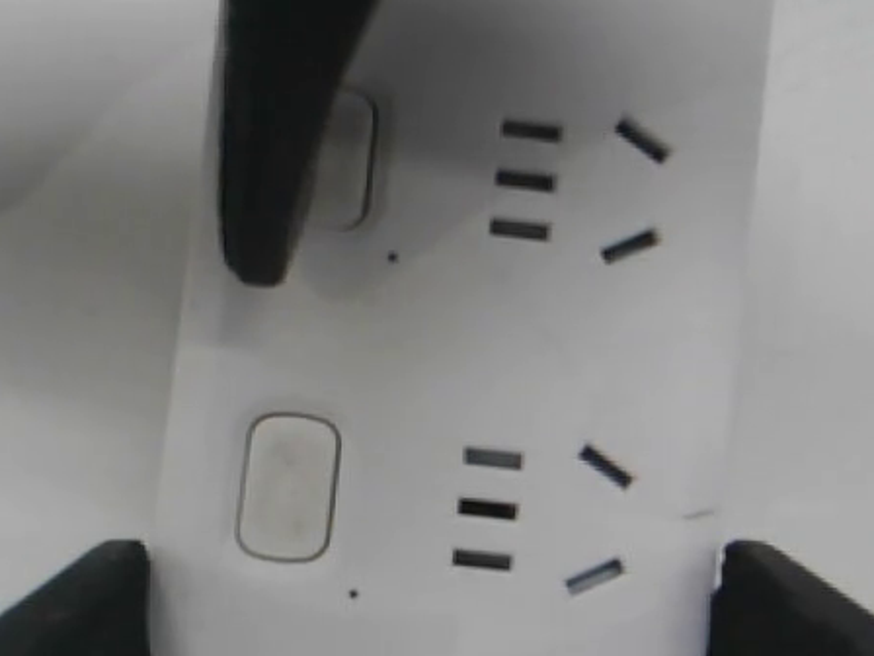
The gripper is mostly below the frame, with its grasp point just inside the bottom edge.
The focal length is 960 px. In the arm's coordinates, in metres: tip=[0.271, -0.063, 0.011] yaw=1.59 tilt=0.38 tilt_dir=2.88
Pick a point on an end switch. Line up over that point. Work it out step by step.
End switch: at (289, 487)
Spot straight below the gripper: (440, 650)
Offset right in the picture ≈ -0.019 m
Offset up in the picture ≈ 0.020 m
Picture right, in the arm's axes = (cos(yaw), sin(yaw)) = (cos(1.59), sin(1.59)) = (-0.019, 1.000)
Picture up, in the arm's axes = (-sin(yaw), cos(yaw)) = (-1.000, -0.019)
Move = offset right × picture right + offset up × picture up = -0.019 × (-0.019, 1.000) + 0.020 × (-1.000, -0.019) = (-0.020, -0.019) m
Goal = tip + move = (0.271, -0.063) + (-0.020, -0.019) = (0.251, -0.082) m
Distance to move = √((-0.020)² + (-0.019)²) = 0.028 m
Lined up already (within 0.02 m)? 0.028 ≥ 0.02, so no
